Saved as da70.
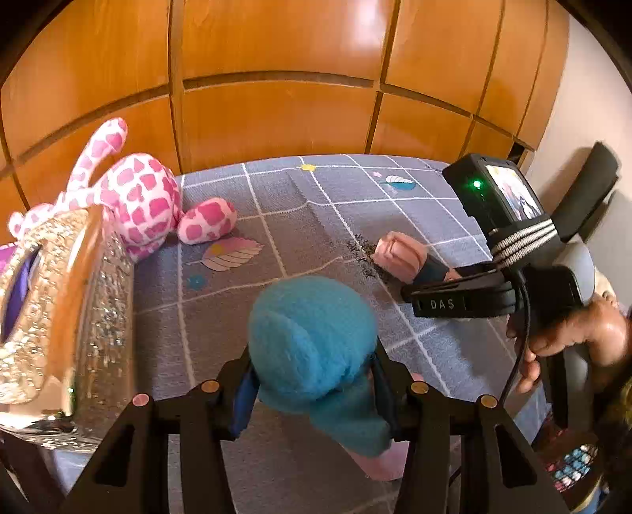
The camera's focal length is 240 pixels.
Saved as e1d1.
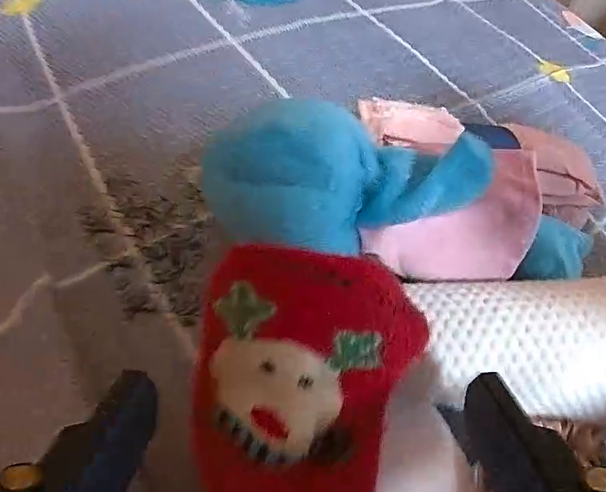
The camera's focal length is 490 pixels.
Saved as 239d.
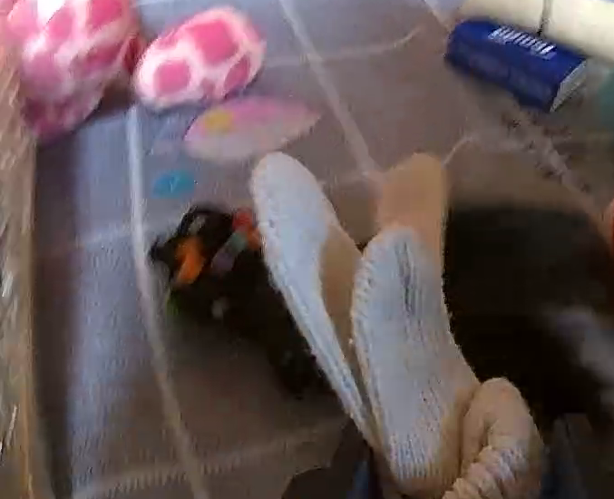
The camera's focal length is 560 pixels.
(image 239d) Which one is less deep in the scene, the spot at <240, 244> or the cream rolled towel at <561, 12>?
The spot at <240, 244>.
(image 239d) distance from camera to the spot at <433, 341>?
Around 4.5 in.
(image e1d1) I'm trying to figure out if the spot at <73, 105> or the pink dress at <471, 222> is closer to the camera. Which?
The pink dress at <471, 222>.
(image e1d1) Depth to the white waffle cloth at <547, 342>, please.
Around 5.4 in.
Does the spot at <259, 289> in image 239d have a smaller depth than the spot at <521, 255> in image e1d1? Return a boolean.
False
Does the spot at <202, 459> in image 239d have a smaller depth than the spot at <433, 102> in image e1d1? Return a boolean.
True
